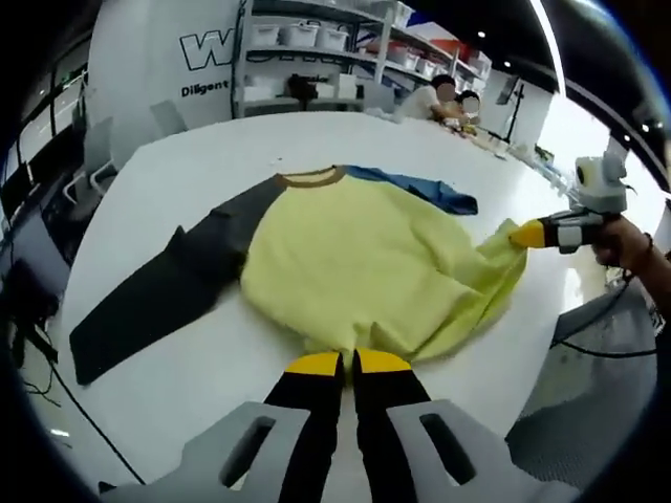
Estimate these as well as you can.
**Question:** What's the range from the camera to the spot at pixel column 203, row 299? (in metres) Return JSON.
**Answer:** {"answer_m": 0.191}

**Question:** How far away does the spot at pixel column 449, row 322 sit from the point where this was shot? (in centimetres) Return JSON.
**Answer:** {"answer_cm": 18.9}

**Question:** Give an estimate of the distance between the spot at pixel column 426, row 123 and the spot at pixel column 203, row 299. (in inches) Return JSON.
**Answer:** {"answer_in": 63.7}

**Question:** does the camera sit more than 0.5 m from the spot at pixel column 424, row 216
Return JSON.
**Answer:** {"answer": false}

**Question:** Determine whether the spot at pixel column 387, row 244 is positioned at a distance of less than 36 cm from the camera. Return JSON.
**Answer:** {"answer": true}

